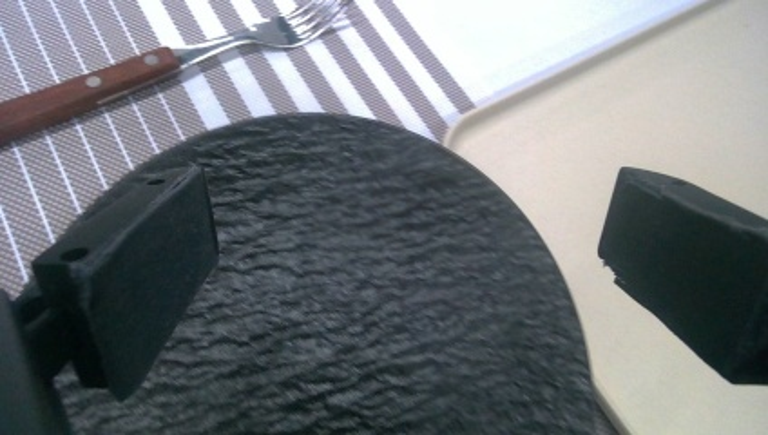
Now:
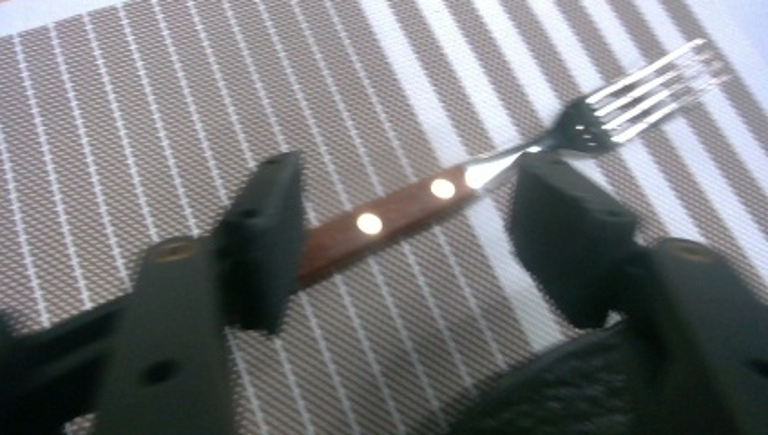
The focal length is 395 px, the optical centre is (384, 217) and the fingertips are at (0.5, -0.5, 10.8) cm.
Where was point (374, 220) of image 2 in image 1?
[96, 79]
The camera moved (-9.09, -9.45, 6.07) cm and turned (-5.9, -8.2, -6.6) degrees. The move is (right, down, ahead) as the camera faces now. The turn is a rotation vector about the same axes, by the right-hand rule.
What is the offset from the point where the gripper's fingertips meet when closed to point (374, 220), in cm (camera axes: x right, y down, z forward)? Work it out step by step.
Match in image 1: (96, 79)
Lens distortion: small
With the camera's turn undone = (96, 79) rotated by (5.9, 8.2, 6.6) degrees = (183, 17)
Disparity in y = 17 - 220 = -203 px
Pixels from centre = 17 - 217 = -200 px
Depth = (focal length * move down - pixels from centre * move ahead) / disparity = (395 * (-9.45) - (-200) * 6.07) / (-203) = (-3732.75 - (-1214)) / (-203) = -2518.75 / (-203) = 12.4 cm
Right of the camera = (x - centre x) * depth / focal length = (374 - 384) * 12.4 / 395 = -0.3 cm
Down from the camera = (y - centre y) * depth / focal length = (220 - 217) * 12.4 / 395 = 0.1 cm
From the fingertips = (right, down, depth) - fingertips = (-0.3, 0.1, 12.4) - (0.5, -0.5, 10.8) = (-0.8, 0.6, 1.6) cm
Between the fingers? maybe
